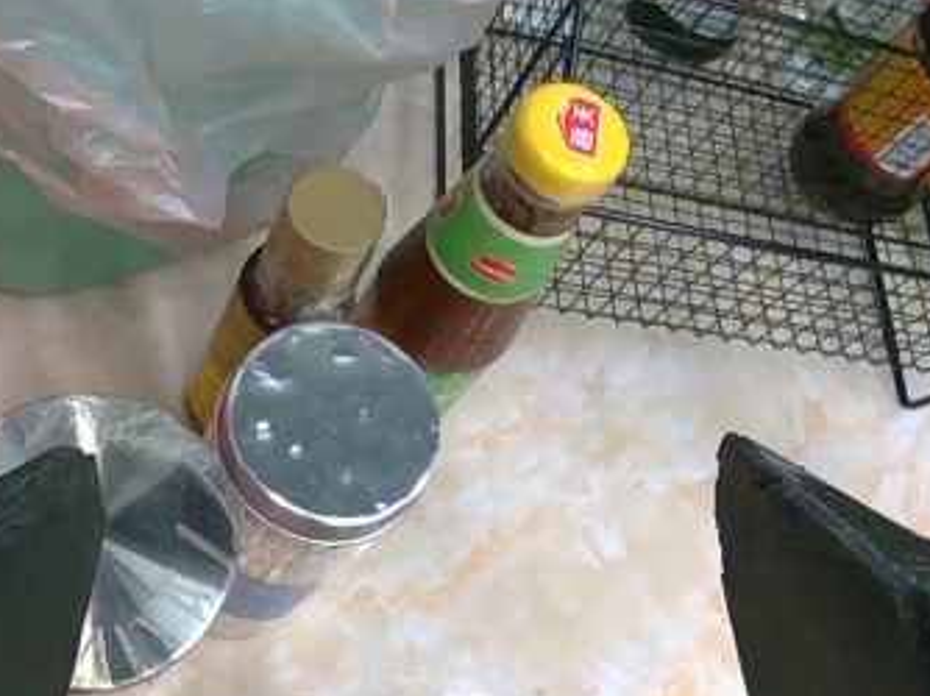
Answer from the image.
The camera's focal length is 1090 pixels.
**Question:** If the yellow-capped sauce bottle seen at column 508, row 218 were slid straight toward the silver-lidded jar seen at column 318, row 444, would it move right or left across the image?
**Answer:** left

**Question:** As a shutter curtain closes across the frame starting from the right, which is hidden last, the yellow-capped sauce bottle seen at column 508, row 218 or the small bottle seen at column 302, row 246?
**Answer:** the small bottle

